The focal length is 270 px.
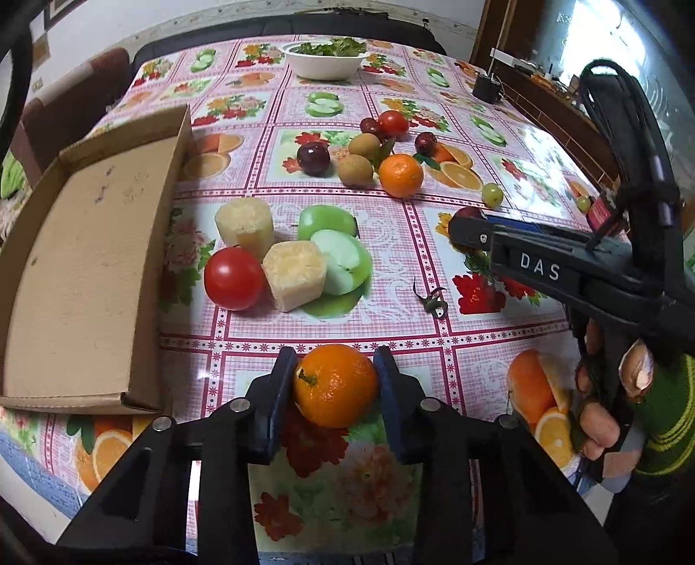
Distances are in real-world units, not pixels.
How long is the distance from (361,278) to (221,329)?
84 mm

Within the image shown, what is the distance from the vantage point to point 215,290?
0.120 meters

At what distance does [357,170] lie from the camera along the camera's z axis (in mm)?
187

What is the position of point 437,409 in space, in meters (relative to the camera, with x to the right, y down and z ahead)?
(0.032, 0.039, 0.073)

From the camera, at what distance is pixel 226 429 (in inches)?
2.53

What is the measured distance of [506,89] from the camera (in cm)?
85.5

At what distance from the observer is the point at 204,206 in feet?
0.592

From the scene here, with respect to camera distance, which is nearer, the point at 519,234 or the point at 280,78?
the point at 519,234

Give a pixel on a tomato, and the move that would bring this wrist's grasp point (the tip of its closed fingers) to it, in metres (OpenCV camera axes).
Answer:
(233, 278), offset (-0.047, -0.038, -0.011)

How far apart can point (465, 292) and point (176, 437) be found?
167mm

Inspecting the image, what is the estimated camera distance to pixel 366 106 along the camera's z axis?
0.958 feet

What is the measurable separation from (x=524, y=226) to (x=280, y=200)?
0.574ft

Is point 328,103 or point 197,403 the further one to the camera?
point 328,103

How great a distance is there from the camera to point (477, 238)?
14.2cm

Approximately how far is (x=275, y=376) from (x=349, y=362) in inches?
1.14

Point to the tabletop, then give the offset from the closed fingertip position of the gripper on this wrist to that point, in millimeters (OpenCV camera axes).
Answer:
[434,260], offset (67, -51, 38)

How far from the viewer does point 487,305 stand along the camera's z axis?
0.496ft

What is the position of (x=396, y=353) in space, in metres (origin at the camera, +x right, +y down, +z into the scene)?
(0.032, 0.036, 0.133)

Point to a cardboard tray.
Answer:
[86,260]

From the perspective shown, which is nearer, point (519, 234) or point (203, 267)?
point (519, 234)
